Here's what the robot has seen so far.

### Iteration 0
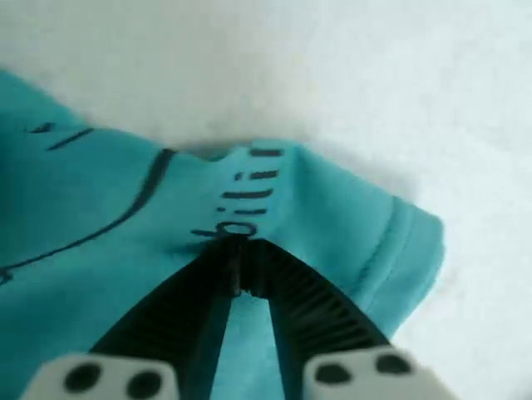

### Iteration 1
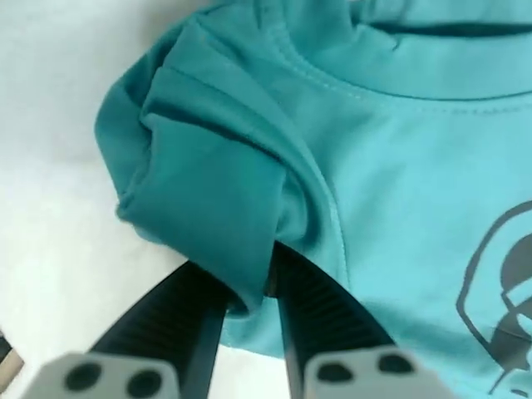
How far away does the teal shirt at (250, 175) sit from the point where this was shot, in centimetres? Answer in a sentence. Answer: I'd say 12.4 cm.
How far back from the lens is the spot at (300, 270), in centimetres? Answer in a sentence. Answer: The depth is 11.7 cm.
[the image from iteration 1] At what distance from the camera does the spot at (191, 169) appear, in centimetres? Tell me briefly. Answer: 11.9 cm or so.
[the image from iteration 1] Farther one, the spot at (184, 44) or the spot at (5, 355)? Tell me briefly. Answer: Farther: the spot at (5, 355)
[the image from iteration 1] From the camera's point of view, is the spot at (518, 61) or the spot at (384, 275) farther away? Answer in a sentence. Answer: I think the spot at (384, 275).
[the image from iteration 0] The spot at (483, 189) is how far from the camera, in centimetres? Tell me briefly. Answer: Approximately 13.3 cm.
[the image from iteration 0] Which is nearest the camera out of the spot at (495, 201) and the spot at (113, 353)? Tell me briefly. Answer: The spot at (113, 353).
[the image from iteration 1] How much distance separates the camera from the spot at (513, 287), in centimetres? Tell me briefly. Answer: Roughly 16.4 cm.
